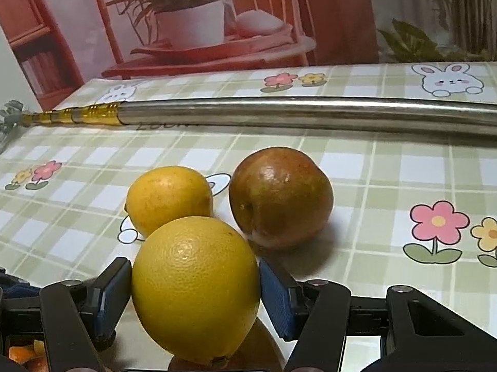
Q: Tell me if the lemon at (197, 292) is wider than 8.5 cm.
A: no
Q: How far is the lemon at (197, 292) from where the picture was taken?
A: 122 mm
